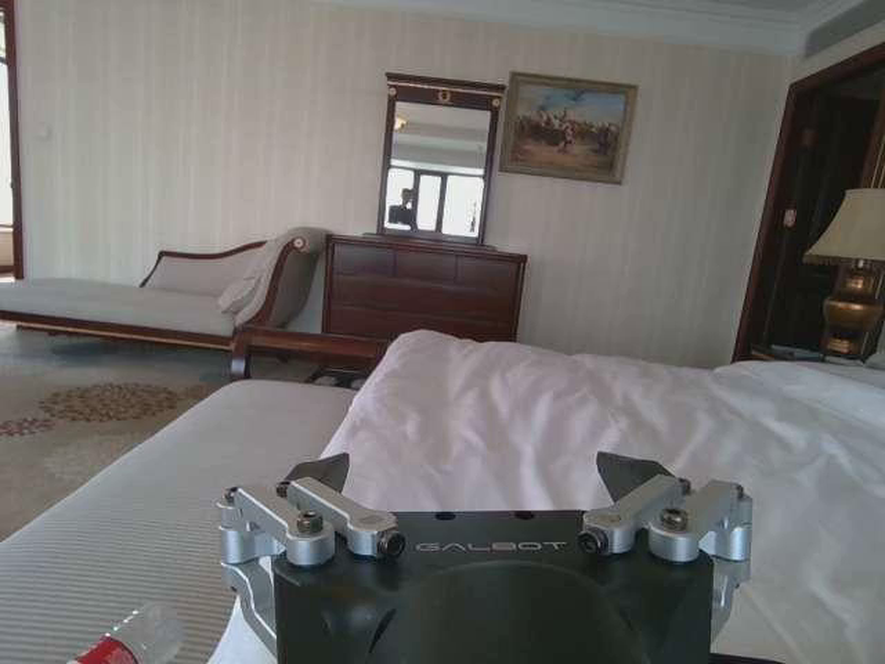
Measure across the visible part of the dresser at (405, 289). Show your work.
Actual size ~ 114.5 cm
Opposite edges: (325, 282), (520, 300)
Apparent size = sqrt((520 - 325)**2 + (300 - 282)**2) = 196 px
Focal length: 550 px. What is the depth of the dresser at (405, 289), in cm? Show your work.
Depth = focal length * actual size / apparent size = 550 * 114.5 / 196 = 321.3 cm
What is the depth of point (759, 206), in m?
3.582
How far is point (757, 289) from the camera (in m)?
3.546
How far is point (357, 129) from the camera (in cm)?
349.5
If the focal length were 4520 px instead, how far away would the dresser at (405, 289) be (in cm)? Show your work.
Depth = focal length * actual size / apparent size = 4520 * 114.5 / 196 = 2640.5 cm
